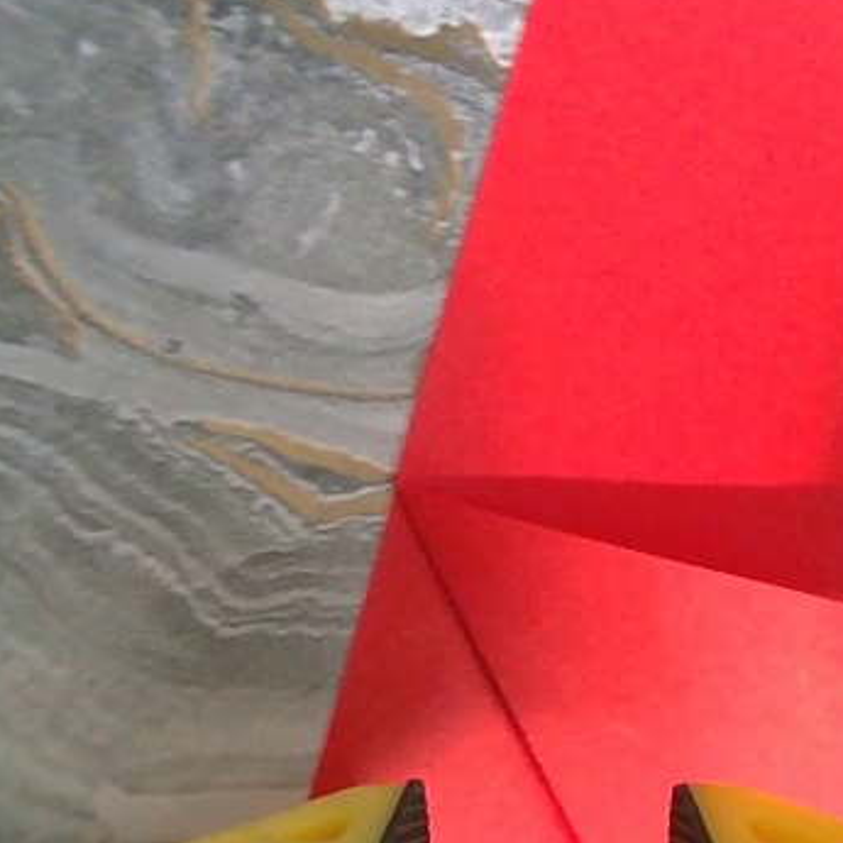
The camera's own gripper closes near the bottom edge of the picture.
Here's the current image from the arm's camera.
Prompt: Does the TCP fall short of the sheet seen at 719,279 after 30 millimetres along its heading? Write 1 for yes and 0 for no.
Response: 1

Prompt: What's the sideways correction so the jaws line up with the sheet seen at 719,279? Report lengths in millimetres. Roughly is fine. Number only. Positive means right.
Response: 21

